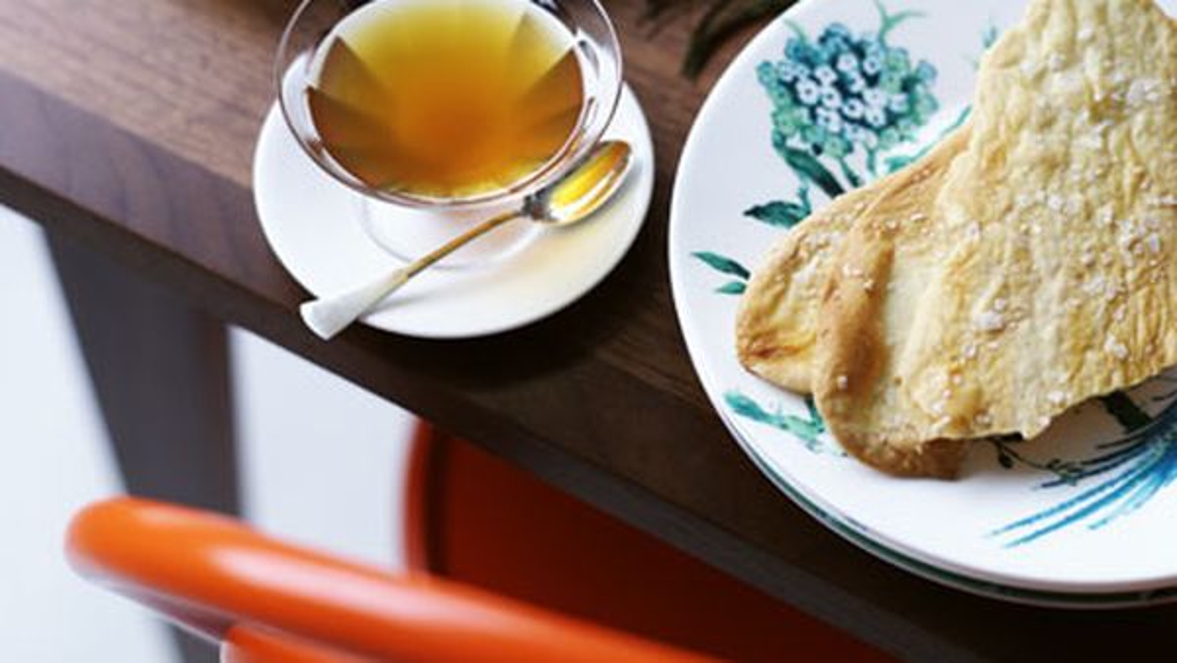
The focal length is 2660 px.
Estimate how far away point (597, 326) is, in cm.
96.8
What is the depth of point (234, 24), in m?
1.04
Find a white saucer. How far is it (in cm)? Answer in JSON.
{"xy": [442, 293], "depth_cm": 96.5}
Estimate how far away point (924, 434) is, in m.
0.89
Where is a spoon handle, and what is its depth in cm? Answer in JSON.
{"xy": [379, 289], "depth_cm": 95.6}
